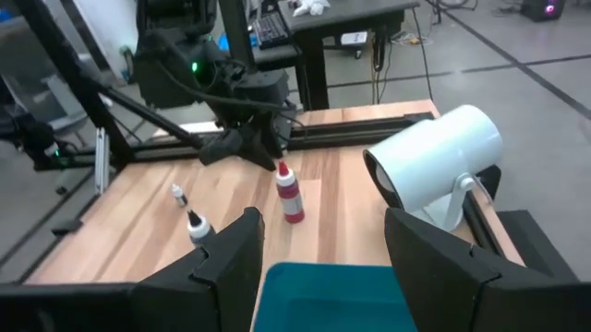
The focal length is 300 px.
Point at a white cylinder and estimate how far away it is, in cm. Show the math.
Location: (446, 148)
Edges: (419, 123), (453, 188)
Span in the image = sqrt((453 - 419)^2 + (188 - 123)^2) = 73 px
True span ≈ 9.5 cm
Depth = focal length * true span / span in the image = 300 * 9.5 / 73 = 39.0 cm
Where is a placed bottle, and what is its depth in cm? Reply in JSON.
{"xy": [288, 188], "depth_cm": 46.2}
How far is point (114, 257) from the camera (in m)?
0.511
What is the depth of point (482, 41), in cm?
335.7
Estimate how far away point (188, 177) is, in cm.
66.4
